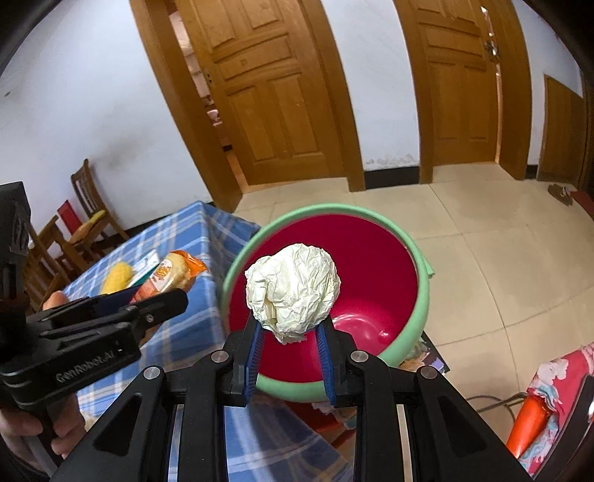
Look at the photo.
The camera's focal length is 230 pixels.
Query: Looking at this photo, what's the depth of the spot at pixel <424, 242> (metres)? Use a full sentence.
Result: The spot at pixel <424, 242> lies at roughly 0.9m from the camera.
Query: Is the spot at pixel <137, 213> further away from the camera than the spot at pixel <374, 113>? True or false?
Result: true
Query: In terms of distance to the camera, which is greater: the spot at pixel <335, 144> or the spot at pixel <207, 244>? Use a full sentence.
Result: Comparing the spot at pixel <207, 244> and the spot at pixel <335, 144>, the more distant object is the spot at pixel <335, 144>.
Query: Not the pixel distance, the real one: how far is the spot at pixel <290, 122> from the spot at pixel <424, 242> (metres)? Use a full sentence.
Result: The spot at pixel <424, 242> lies at a distance from the spot at pixel <290, 122> of about 1.1m.
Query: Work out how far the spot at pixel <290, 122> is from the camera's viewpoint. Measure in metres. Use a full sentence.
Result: The z-distance from the camera to the spot at pixel <290, 122> is 1.3m.
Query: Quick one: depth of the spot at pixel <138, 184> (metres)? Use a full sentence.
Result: In camera coordinates, the spot at pixel <138, 184> has a depth of 1.4m.
